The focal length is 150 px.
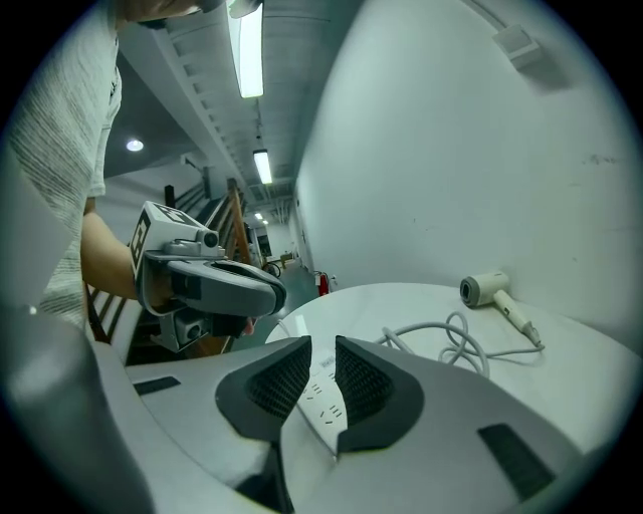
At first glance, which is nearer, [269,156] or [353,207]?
[353,207]

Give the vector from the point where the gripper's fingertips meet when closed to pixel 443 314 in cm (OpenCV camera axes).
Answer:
(29.2, 7.4, 17.6)

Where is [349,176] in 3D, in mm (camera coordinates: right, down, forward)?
(194, -570, 939)

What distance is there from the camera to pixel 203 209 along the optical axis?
335.3cm

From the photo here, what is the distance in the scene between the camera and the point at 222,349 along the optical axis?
105.7cm

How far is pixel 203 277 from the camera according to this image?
0.092 metres

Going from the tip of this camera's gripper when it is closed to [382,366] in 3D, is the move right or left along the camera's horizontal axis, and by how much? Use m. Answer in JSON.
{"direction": "right", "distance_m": 0.036}

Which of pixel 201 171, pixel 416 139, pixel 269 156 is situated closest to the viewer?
pixel 416 139

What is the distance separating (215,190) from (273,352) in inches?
193.68

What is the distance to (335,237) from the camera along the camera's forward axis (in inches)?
59.18

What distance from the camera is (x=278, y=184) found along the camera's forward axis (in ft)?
10.706

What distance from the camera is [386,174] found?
60.5 cm

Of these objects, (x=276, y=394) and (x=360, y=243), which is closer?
(x=276, y=394)

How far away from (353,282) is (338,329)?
0.969 metres

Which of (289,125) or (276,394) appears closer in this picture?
(276,394)

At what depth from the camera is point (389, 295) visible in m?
0.442

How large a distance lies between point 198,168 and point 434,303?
4.560 metres

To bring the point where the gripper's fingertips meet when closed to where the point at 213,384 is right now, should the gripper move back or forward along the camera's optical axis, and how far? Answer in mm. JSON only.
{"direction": "back", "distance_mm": 62}

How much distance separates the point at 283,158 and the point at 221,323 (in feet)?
10.538

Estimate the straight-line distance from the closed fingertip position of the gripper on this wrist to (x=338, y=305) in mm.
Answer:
365

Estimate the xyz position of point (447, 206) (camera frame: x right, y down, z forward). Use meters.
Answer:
(0.394, -0.167, 0.374)

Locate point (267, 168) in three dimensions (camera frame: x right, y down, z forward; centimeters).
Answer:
(-89.0, -155.3, 224.4)

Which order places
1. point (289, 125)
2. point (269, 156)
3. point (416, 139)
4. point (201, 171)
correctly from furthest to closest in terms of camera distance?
point (201, 171) > point (269, 156) > point (289, 125) > point (416, 139)

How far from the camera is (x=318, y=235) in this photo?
2.114 meters

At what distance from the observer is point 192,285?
3.60 inches

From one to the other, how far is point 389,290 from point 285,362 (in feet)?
1.554

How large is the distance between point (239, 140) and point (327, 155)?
1582 mm
